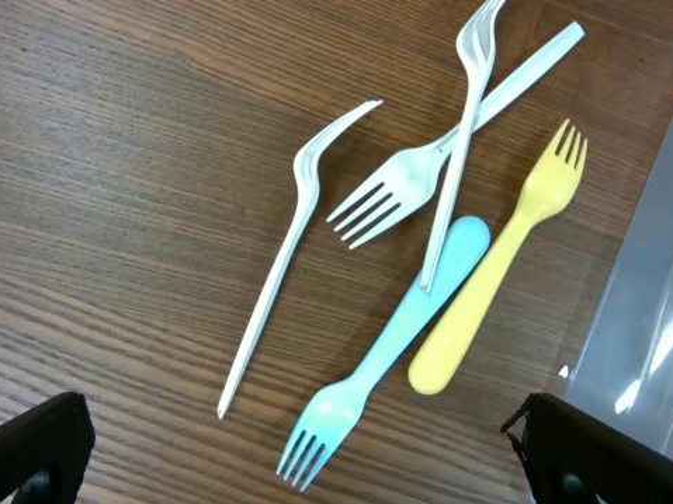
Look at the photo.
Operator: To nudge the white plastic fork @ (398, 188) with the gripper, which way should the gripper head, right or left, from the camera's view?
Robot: Right
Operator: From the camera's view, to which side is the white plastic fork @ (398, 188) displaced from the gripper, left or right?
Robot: Right
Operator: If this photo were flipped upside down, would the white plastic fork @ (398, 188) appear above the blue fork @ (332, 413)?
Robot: No
